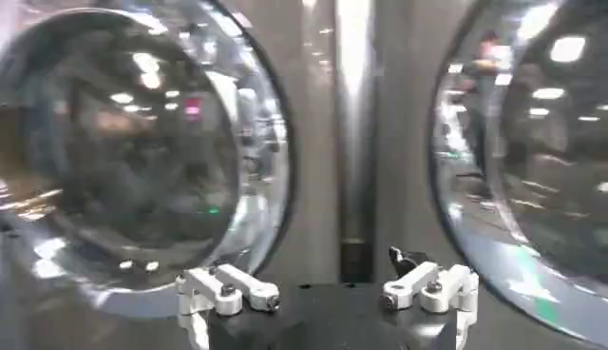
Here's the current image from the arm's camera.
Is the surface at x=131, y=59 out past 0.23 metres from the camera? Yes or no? yes
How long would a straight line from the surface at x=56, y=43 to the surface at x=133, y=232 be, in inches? 12.8 inches
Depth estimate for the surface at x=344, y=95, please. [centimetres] 44.5 centimetres
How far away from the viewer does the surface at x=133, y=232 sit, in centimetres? 56.8 centimetres
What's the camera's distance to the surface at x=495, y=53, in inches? 14.8 inches
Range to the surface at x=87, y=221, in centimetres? 58.8 centimetres
